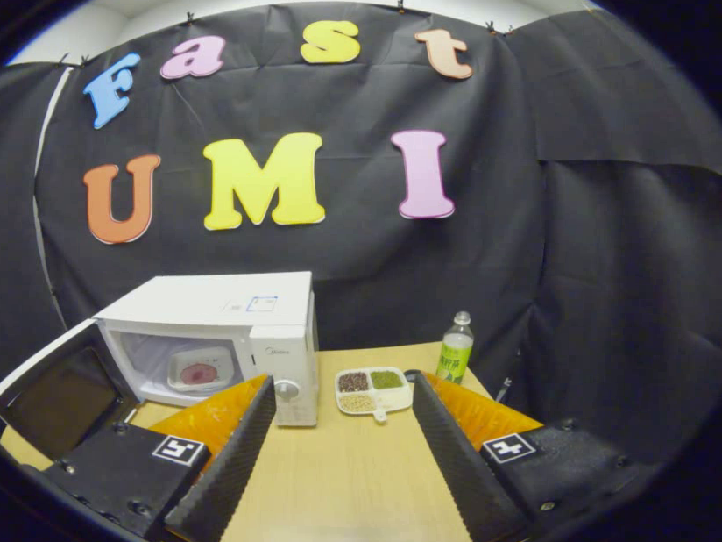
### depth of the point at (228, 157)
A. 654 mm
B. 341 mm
A

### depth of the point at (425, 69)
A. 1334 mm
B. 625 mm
B

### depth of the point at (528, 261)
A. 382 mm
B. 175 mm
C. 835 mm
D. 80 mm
C

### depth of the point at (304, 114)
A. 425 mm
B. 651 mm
B

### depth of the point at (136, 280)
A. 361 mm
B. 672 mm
B

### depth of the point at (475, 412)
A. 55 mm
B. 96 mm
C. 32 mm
B

